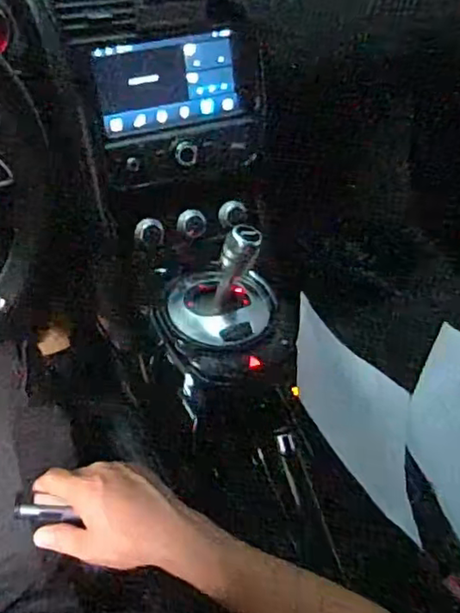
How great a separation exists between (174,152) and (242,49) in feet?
0.51

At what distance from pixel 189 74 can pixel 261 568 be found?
1.787 ft

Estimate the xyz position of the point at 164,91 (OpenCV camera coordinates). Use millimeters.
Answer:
(-84, -261, 711)

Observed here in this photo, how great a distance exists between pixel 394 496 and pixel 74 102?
56.2 cm

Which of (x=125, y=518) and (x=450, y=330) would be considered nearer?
(x=125, y=518)

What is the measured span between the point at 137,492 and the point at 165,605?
0.09 m

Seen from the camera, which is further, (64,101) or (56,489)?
(64,101)

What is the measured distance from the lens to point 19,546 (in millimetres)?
531

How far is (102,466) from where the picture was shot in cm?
52.9

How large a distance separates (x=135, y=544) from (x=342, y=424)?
338 mm

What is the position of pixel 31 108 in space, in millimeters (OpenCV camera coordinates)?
(-228, -225, 643)

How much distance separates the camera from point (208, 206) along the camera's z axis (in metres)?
0.76

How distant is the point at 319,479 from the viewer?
2.056 feet

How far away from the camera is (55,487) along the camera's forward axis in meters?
0.53

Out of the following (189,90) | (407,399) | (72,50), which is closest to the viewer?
(72,50)

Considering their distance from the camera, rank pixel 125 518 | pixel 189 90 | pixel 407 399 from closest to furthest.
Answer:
pixel 125 518
pixel 189 90
pixel 407 399

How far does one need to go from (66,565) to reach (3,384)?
7.30 inches

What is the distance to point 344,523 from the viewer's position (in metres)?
0.61

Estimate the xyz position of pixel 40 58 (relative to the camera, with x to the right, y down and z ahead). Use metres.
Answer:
(-0.217, -0.280, 0.640)

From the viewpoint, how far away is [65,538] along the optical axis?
0.52m

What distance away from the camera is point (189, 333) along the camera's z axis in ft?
2.38

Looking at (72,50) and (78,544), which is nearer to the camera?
(78,544)

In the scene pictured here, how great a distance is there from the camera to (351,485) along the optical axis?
611 mm
